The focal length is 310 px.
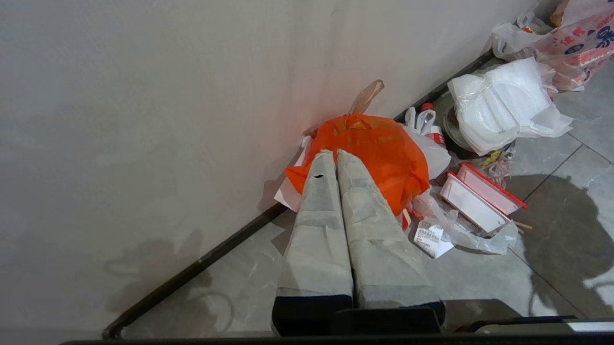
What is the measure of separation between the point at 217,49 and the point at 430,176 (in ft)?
1.537

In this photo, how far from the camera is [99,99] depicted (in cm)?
29.6

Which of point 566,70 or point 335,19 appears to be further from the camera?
point 566,70

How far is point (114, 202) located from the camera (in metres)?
0.407

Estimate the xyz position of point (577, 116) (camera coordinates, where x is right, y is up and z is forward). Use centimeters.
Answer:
(80.1, 18.5, 91.3)

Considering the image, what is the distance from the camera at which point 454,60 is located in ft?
2.785

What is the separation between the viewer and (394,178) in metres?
0.485

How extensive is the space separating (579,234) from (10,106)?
3.453ft

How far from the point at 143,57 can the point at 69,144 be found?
0.383 ft

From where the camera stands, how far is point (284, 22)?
37.3cm

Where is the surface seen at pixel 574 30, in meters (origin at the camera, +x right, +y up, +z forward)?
(0.714, 0.398, 0.825)

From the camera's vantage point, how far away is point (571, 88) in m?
0.938

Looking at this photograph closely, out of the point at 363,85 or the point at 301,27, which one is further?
the point at 363,85

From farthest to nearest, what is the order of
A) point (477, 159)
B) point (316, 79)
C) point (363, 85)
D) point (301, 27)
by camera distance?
point (477, 159), point (363, 85), point (316, 79), point (301, 27)

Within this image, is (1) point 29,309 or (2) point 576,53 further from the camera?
(2) point 576,53

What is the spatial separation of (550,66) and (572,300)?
0.655 meters

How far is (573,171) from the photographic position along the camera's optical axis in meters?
0.828

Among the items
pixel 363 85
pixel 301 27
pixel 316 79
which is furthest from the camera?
pixel 363 85

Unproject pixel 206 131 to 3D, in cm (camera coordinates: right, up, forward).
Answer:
(-13.9, 6.4, 42.1)

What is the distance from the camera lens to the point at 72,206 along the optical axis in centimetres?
36.8

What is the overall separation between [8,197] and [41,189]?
0.025 meters

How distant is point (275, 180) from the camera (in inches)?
26.18

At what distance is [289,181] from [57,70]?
37.4 centimetres
